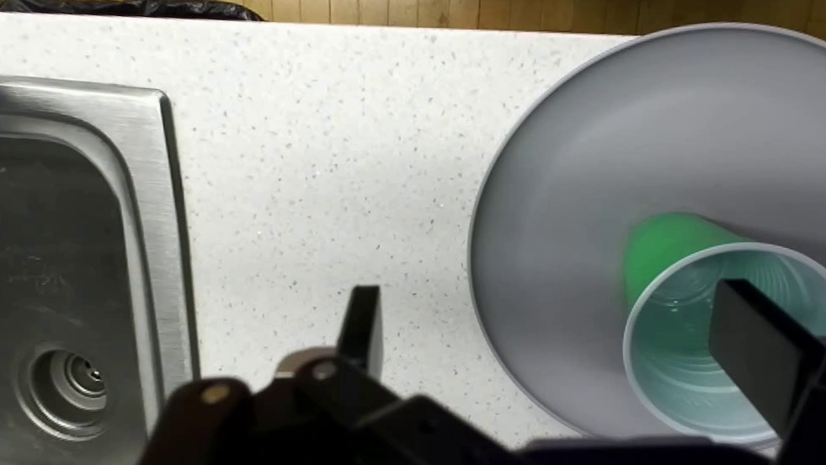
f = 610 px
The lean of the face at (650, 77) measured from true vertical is 72°.
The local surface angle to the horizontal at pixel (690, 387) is 83°.
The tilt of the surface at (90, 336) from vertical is 87°.
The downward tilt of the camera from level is 71°.
